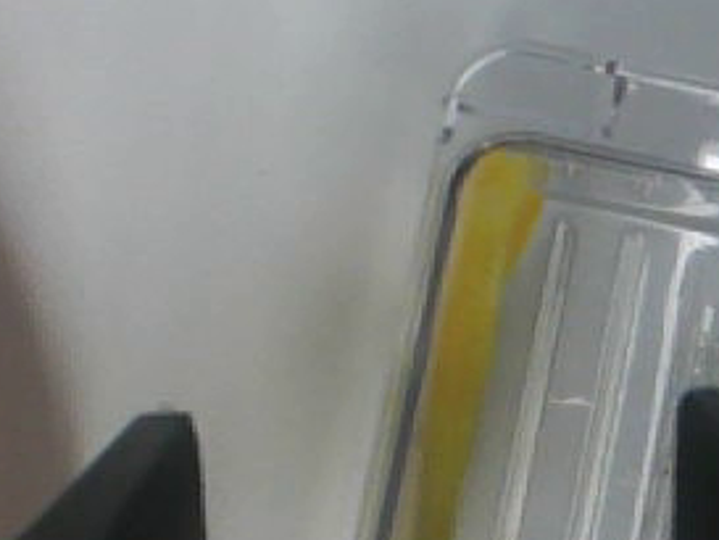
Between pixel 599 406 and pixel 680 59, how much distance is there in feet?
0.187

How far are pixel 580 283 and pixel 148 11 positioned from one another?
8.0 centimetres

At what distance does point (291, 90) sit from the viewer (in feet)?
0.666

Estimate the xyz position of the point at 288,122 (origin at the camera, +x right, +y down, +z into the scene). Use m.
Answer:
(-0.011, -0.023, 0.203)

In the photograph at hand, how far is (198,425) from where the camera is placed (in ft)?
0.677

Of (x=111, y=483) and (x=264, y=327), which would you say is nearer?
(x=111, y=483)

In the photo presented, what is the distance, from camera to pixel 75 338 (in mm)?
204

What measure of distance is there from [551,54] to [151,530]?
0.123 metres

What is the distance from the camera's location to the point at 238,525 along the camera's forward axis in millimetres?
208

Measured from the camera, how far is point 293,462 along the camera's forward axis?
0.208 metres

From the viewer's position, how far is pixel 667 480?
0.213 metres

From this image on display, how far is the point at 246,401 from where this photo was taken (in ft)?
0.678

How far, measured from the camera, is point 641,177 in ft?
0.679

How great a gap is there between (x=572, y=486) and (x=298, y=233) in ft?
0.194

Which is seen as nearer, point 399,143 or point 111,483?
point 111,483

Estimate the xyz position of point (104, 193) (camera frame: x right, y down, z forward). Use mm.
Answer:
(-39, -12, 202)

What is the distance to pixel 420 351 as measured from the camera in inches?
8.15

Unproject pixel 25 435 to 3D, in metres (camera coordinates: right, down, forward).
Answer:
(-0.050, 0.025, 0.204)

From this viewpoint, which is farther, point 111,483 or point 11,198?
point 11,198

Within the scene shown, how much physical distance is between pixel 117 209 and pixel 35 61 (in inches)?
1.00
